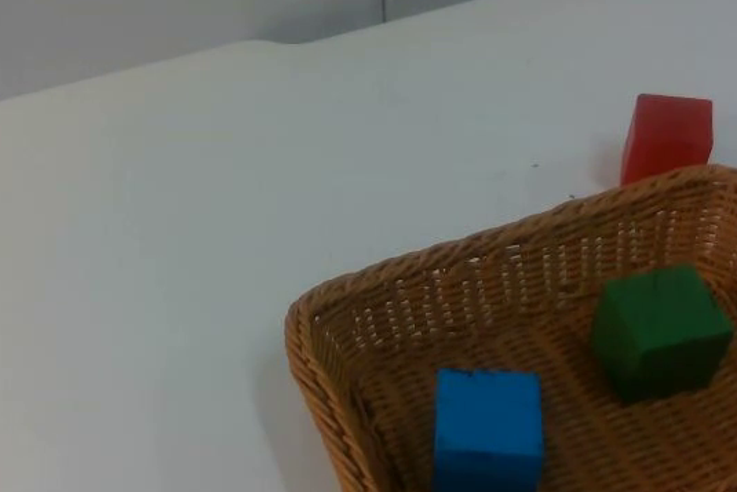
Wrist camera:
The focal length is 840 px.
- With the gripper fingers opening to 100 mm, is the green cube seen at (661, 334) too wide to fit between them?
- no
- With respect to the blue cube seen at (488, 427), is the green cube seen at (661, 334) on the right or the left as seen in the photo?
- right
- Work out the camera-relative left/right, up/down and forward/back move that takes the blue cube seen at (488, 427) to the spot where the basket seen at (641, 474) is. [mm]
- 84 mm to the right; 28 mm down; 38 mm forward
